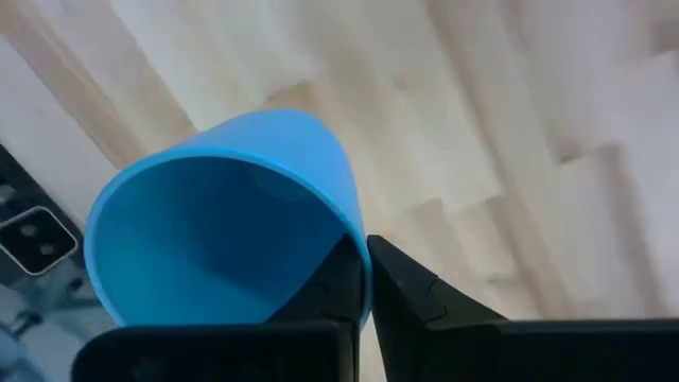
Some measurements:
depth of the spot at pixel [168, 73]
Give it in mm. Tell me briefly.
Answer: That's 238 millimeters.
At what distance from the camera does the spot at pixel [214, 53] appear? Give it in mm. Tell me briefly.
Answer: Its depth is about 232 millimeters.
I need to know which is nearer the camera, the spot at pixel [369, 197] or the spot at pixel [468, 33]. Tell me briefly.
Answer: The spot at pixel [468, 33] sits closer.
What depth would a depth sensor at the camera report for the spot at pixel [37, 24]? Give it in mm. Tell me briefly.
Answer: I'd say 230 millimeters.
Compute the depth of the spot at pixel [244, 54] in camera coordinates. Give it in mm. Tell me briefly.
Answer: It's about 231 millimeters away.
